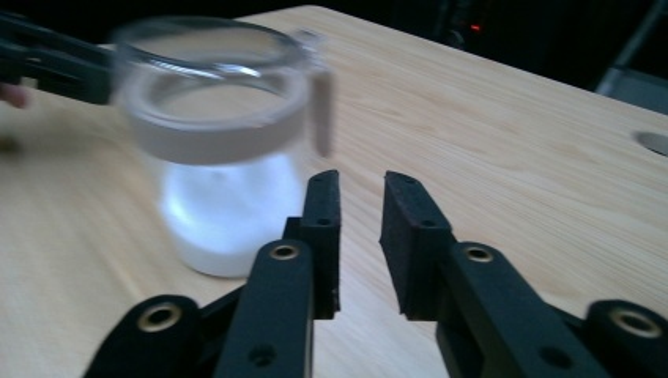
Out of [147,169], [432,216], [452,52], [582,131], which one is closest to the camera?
[432,216]

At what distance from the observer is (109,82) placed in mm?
207

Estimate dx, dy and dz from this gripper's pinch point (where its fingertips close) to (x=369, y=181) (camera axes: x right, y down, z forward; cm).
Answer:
(1.8, -1.4, 13.9)

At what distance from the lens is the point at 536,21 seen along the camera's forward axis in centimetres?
134.3

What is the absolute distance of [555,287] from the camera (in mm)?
192

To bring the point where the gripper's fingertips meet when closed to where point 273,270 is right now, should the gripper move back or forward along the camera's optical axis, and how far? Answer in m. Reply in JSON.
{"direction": "back", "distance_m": 0.046}

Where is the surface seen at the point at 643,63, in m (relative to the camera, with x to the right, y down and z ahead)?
(1.130, -0.459, 1.236)

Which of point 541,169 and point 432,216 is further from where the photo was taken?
point 541,169

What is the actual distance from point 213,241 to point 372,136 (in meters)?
0.17

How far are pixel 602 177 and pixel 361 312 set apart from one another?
24.3cm

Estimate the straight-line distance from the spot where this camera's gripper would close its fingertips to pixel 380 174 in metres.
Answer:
0.15

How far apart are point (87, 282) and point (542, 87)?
48.2 centimetres

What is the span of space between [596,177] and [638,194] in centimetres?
3.0

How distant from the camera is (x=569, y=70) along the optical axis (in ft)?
4.71

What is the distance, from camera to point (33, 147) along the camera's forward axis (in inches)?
9.92

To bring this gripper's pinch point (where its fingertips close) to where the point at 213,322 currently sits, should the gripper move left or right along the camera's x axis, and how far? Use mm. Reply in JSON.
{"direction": "left", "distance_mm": 31}

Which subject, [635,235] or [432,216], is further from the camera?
[635,235]

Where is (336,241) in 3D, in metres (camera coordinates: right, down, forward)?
(0.001, 0.012, 0.078)

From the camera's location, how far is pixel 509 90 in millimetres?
398

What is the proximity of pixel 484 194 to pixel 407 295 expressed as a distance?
19.4 cm

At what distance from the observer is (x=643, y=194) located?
10.41 inches

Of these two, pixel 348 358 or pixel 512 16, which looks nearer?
pixel 348 358

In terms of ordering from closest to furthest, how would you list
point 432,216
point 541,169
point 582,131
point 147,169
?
point 432,216
point 147,169
point 541,169
point 582,131

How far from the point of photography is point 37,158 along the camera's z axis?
24.3 centimetres

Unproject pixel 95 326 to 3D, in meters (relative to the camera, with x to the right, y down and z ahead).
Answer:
(-0.109, 0.063, 0.156)

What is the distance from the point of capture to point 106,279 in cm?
17.4

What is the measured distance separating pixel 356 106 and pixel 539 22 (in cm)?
139.5
